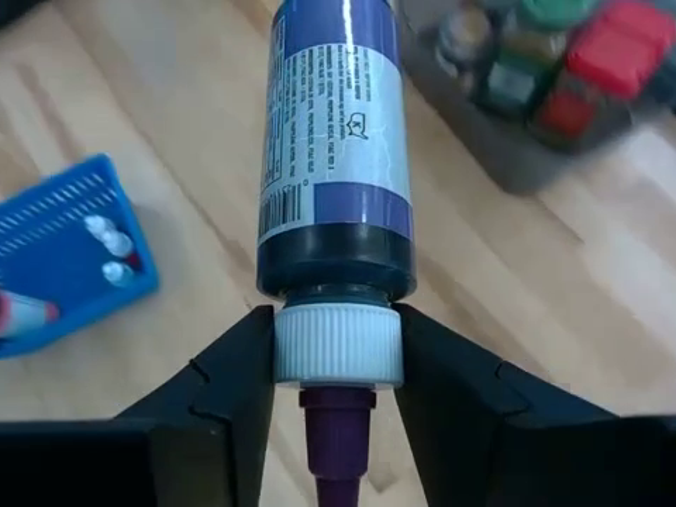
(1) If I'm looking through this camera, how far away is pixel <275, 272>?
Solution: 0.090m
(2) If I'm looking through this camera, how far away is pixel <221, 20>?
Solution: 0.436m
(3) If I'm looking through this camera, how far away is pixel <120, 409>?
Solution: 0.337m
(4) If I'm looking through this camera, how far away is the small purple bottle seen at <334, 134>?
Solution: 0.093m
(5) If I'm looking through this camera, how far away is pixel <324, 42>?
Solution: 0.100m
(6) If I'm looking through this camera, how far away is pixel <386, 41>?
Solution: 0.107m
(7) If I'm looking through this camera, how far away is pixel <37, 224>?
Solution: 0.355m
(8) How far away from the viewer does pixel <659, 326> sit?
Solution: 0.338m
